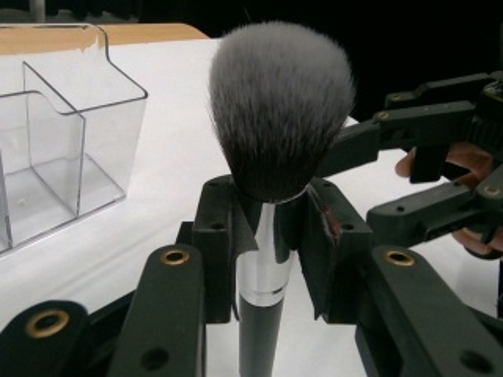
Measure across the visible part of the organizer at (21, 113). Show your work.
Actual size: about 12.1 cm
Opposite edges: (23, 25), (23, 244)
Size in the image = 244 - 25 = 219 px
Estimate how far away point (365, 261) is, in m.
0.072
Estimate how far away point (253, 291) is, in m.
0.108
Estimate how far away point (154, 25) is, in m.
0.564
